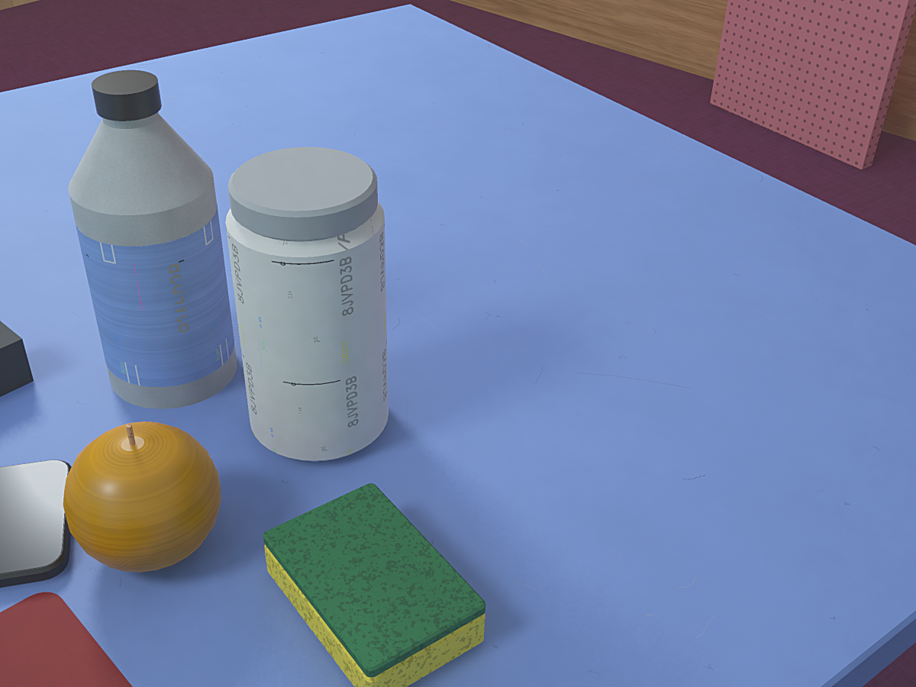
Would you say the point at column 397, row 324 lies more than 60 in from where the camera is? no
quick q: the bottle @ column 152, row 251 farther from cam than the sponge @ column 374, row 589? yes
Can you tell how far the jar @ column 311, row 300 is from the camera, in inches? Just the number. 18.3
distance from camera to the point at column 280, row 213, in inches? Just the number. 17.5
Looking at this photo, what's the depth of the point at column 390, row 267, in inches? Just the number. 26.8
